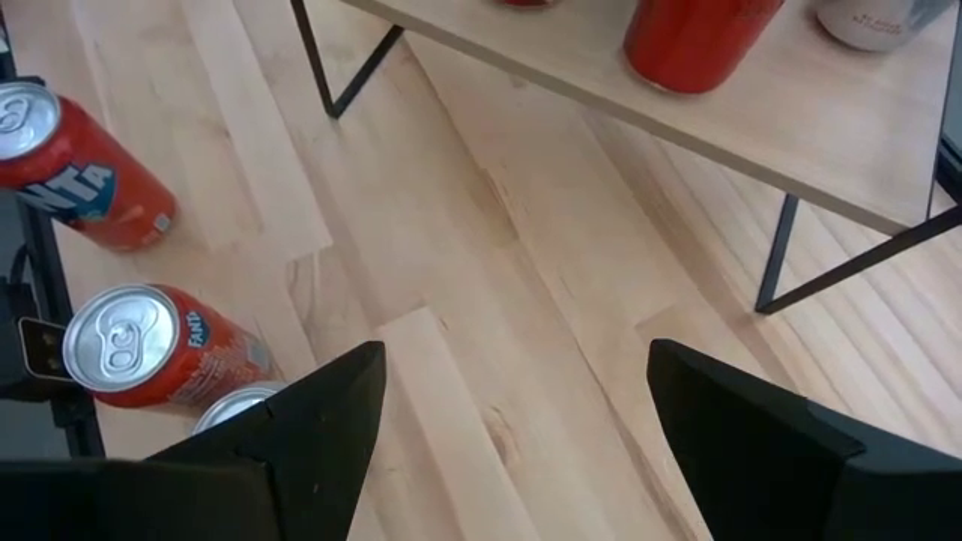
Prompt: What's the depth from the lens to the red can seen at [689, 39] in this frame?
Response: 0.249 metres.

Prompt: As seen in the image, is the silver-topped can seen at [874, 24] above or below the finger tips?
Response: Above.

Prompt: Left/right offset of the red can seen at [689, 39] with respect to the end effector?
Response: 0.097 metres right.

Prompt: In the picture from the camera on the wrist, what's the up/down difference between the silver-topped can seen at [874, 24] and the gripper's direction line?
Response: 0.093 metres up.

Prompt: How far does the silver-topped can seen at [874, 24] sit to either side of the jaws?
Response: 0.221 metres right.

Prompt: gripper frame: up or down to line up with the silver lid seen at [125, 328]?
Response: Down.

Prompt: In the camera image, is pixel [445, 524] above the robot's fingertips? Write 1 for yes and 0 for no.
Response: 0.

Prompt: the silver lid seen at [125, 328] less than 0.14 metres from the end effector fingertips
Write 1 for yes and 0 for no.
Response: 0

